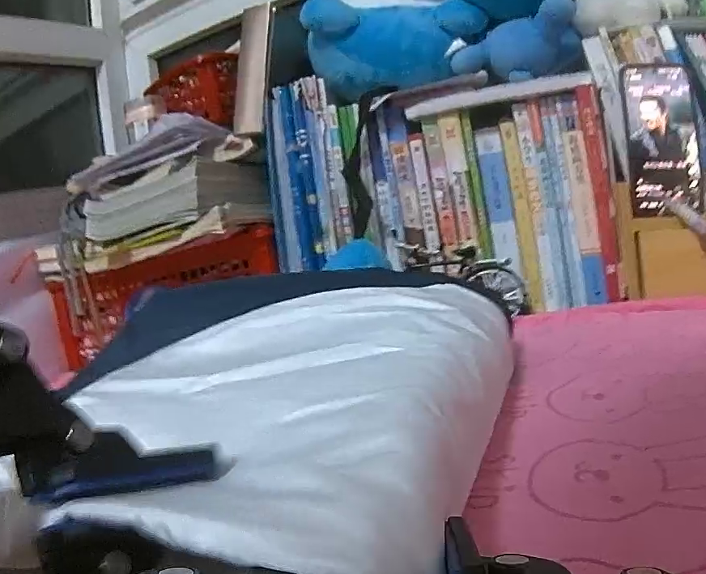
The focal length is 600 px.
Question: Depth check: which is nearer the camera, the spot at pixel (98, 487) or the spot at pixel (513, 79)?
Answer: spot at pixel (98, 487)

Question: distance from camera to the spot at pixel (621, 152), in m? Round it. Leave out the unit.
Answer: 0.56

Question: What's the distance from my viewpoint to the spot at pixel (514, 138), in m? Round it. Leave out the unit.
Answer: 0.61

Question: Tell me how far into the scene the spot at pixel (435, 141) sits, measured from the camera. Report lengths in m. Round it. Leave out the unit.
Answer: 0.63

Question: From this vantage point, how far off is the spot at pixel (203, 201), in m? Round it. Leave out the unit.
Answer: 0.62

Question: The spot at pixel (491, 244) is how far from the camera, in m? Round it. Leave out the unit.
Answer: 0.64

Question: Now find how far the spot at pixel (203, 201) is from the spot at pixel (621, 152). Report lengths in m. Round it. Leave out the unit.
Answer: 0.42

